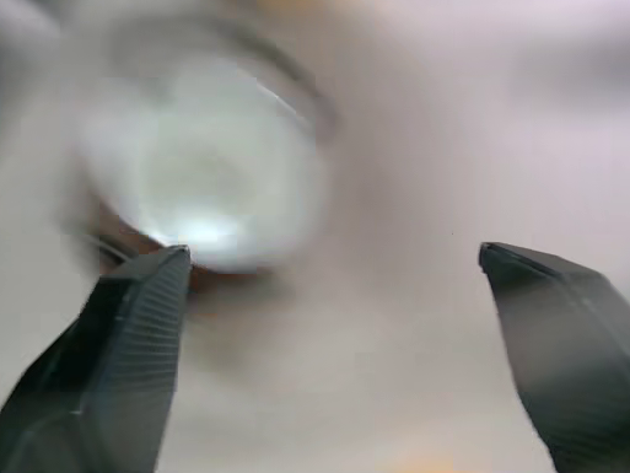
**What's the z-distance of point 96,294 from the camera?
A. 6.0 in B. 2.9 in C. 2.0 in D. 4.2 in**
B

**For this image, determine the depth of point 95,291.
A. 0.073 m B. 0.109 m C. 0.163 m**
A

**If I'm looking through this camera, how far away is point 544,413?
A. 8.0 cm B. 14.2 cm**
A

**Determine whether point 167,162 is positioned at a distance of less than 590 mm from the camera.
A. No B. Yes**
B

